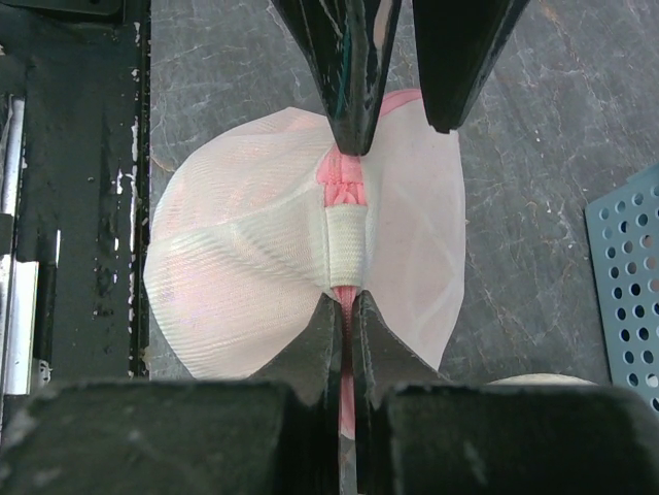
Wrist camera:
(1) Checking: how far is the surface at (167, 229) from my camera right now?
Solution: Around 20.5 centimetres
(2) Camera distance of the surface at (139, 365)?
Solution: Around 25.1 centimetres
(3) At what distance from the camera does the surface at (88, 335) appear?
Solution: Around 24.8 centimetres
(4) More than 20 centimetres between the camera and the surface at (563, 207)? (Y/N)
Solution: Y
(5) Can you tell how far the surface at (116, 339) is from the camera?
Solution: Around 25.1 centimetres
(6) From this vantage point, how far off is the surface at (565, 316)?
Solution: Around 31.6 centimetres
